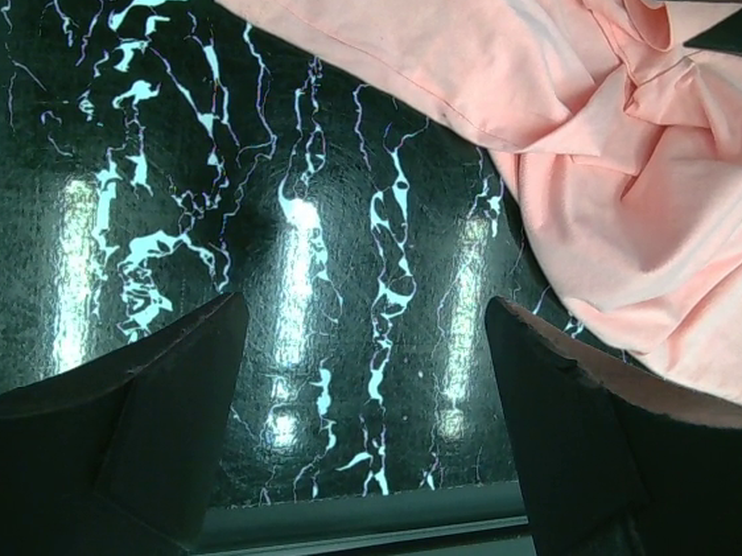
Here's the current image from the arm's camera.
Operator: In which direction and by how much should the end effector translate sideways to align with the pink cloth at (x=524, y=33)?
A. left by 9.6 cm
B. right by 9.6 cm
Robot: B
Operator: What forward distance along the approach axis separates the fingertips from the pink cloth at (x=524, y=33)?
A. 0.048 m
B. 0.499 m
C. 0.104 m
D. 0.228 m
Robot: D
